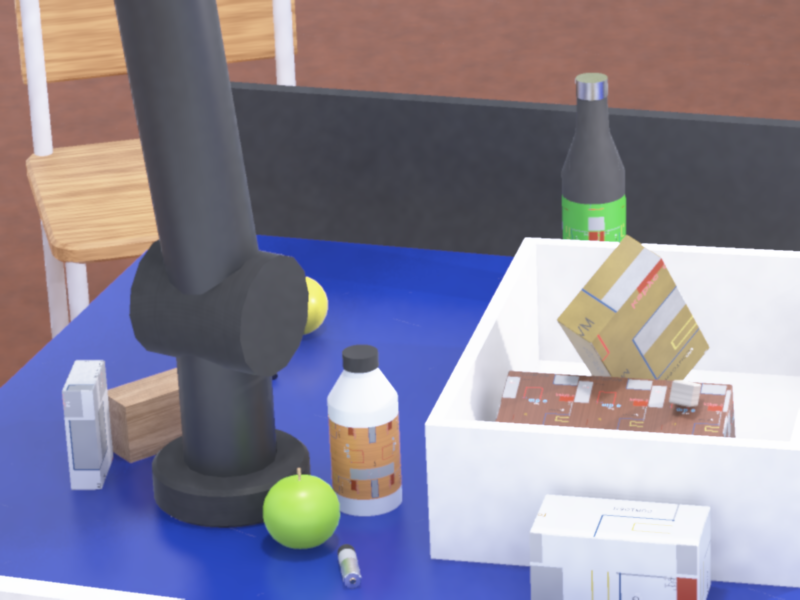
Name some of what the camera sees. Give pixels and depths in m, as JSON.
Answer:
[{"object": "battery", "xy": [349, 566], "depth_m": 2.314}, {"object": "block", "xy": [145, 415], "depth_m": 2.530}]

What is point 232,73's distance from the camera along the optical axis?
20.278 feet

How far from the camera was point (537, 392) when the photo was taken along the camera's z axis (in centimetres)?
243.9

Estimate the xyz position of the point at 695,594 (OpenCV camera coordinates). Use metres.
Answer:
(0.226, 0.225, 2.220)

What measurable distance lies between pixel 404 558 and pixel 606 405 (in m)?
0.218

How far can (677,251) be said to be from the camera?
2616 mm

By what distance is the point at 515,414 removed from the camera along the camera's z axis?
242.2 centimetres

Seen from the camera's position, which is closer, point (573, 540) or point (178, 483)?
point (573, 540)

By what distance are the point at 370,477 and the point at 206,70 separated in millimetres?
380

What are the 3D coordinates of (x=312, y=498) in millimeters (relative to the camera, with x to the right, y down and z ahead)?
(-71, 160, 2347)

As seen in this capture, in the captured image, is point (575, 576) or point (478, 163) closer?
point (575, 576)

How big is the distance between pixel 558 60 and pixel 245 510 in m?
3.853

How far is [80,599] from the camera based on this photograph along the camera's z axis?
2.090 metres

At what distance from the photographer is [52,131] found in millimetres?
5887

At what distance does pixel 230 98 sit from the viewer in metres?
2.302

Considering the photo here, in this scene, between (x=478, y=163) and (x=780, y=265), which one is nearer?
(x=780, y=265)

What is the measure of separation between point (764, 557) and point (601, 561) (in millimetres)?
140

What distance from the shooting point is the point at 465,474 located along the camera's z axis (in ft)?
7.589
